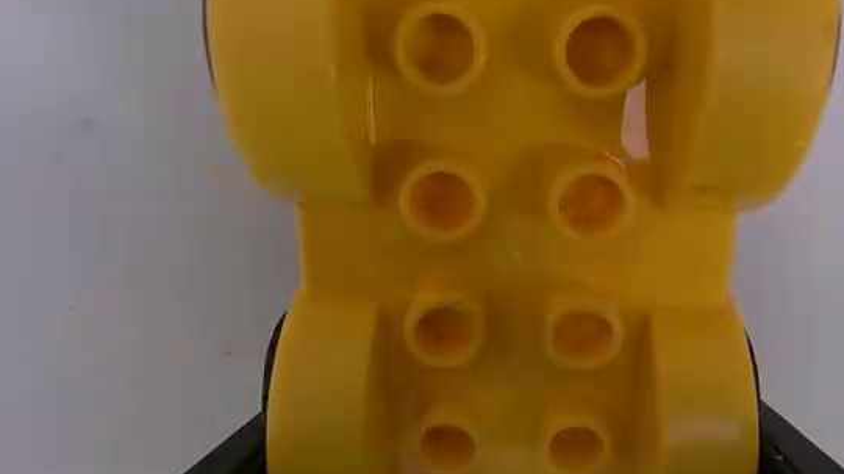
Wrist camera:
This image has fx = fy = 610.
State the gripper-frame displacement from the fingertips to the yellow plastic block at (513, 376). [mm] Return JSON. Positive means left and down and forward.
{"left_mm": 0, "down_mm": -19, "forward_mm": -12}

